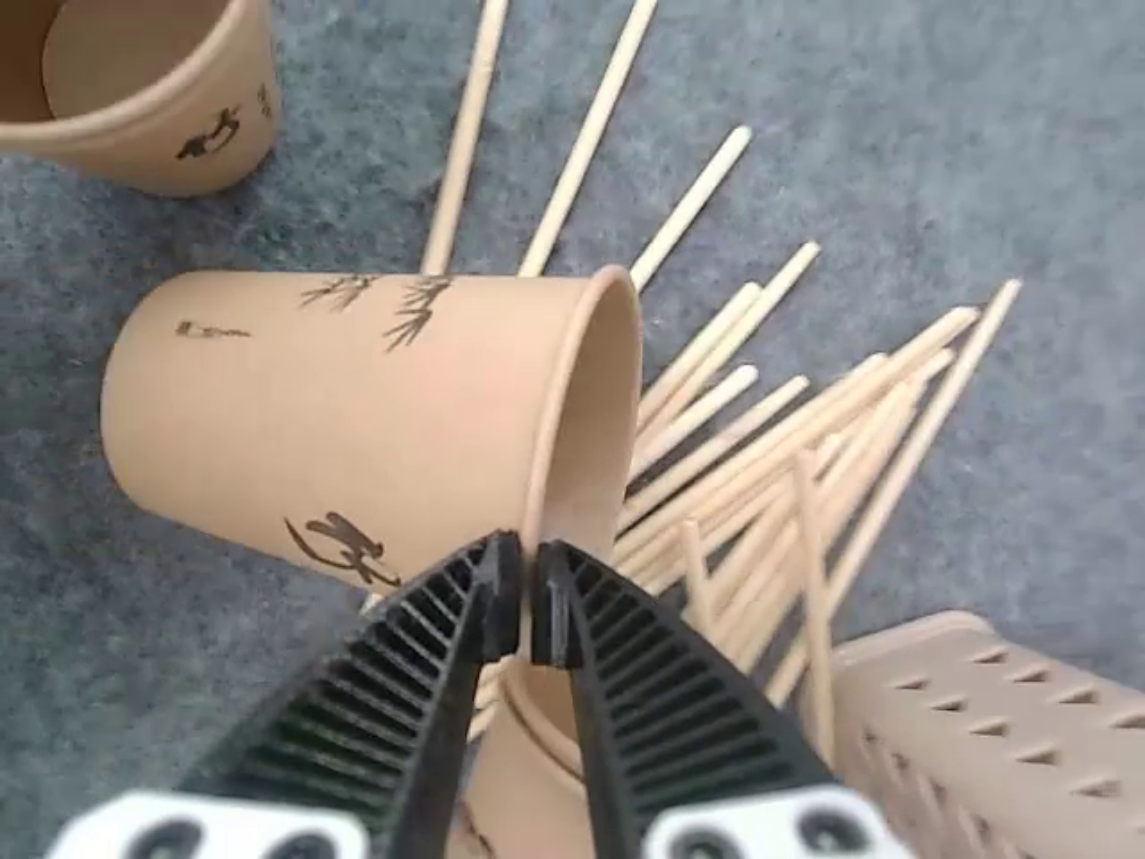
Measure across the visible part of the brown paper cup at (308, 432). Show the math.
True span: about 12.2 cm
Endpoints: (104, 435), (632, 428)
Apparent span = sqrt((632 - 104)^2 + (435 - 428)^2) = 528 px
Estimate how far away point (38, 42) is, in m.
0.190
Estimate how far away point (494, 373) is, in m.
0.139
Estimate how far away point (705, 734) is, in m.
0.086
